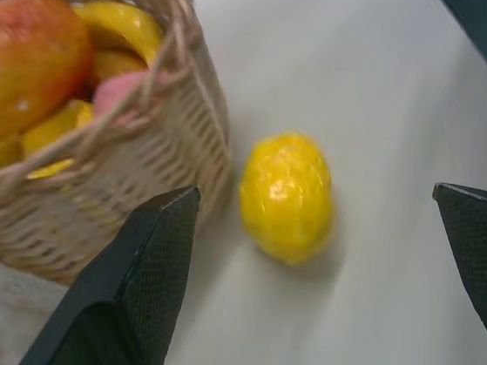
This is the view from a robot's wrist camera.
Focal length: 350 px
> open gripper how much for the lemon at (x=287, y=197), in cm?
~5.0 cm
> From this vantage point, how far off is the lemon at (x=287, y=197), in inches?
~6.8 in
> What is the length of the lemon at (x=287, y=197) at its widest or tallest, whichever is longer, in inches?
~2.9 in
